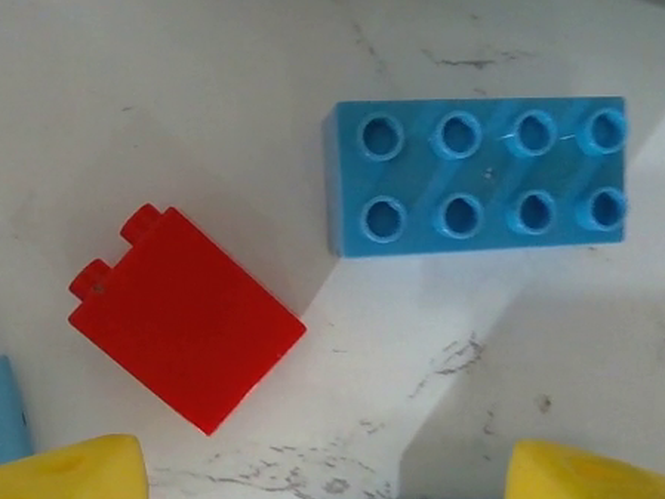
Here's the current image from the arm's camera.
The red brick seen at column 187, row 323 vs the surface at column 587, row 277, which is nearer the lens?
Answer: The red brick seen at column 187, row 323, by the look of it.
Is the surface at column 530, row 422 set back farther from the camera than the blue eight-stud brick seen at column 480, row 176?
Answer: Yes.
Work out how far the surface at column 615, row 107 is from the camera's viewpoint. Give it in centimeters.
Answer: Close to 12.3 centimeters.
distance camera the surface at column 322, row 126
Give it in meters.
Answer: Maybe 0.136 meters.
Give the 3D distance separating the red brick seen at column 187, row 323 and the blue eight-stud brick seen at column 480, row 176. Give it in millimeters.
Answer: approx 67 millimeters
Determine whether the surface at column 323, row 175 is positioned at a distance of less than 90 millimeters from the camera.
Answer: No.
